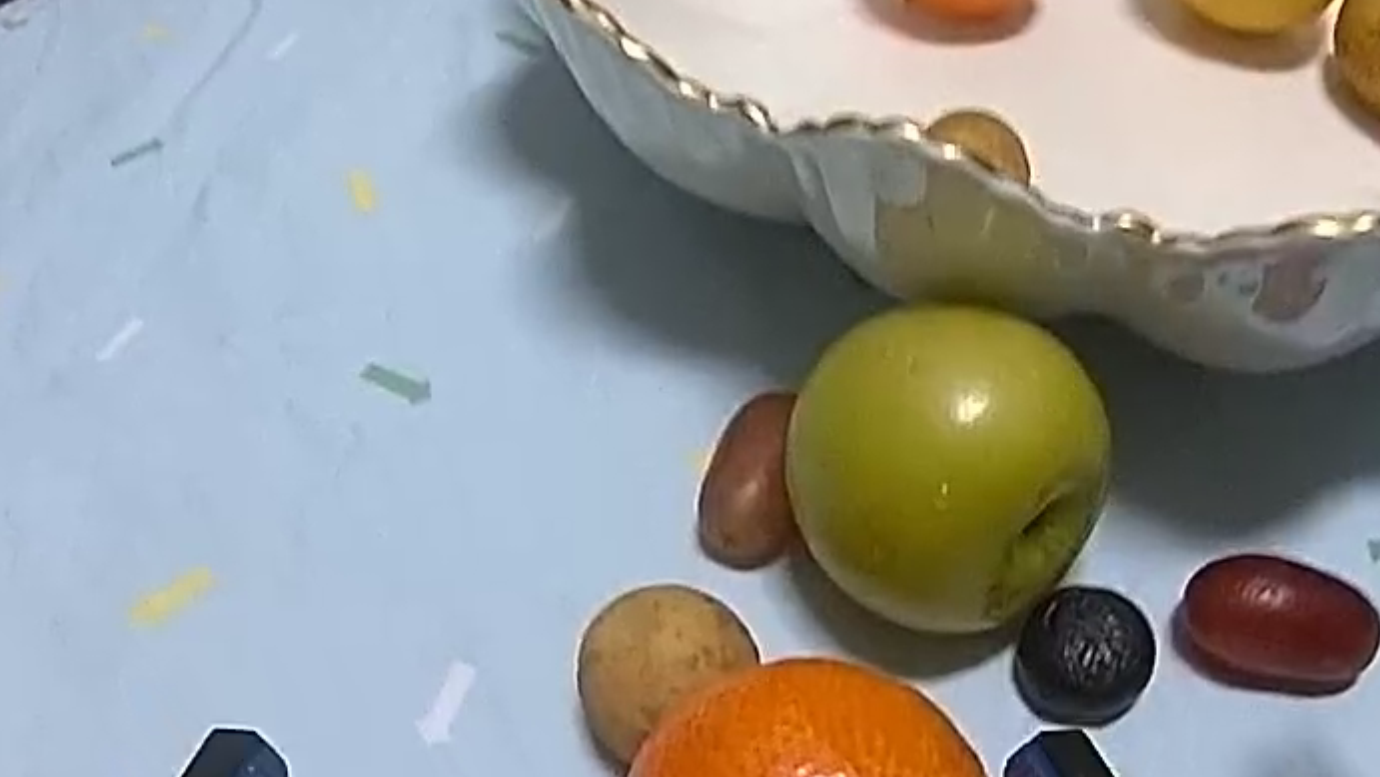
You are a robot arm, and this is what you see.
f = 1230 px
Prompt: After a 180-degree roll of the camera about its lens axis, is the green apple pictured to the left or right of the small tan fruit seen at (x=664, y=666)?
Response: left

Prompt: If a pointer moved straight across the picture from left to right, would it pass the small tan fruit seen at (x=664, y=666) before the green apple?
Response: yes

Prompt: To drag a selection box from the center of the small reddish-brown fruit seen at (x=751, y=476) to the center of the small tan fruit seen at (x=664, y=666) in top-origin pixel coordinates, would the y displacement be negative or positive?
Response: positive

